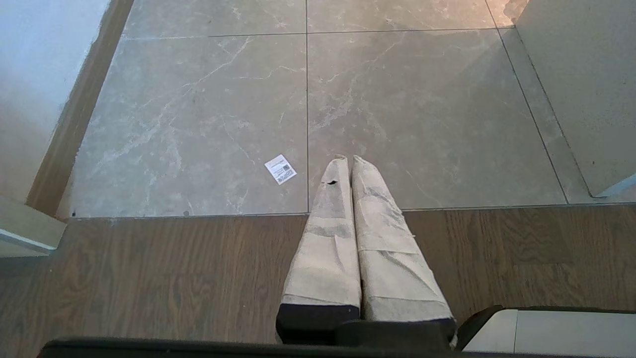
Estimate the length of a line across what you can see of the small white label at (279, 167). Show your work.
Real size ≈ 6.8 cm
Edges: (273, 158), (288, 179)
Size in pixels = √((288 − 273)² + (179 − 158)²) = 26 px
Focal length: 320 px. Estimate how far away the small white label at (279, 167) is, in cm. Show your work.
Distance from the camera = focal length × real size / size in pixels = 320 × 6.8 / 26 = 83.7 cm
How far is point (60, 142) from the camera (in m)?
0.781
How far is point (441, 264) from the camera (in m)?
0.696
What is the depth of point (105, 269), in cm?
69.7
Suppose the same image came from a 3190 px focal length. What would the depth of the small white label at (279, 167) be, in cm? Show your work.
Distance from the camera = focal length × real size / size in pixels = 3190 × 6.8 / 26 = 834.3 cm
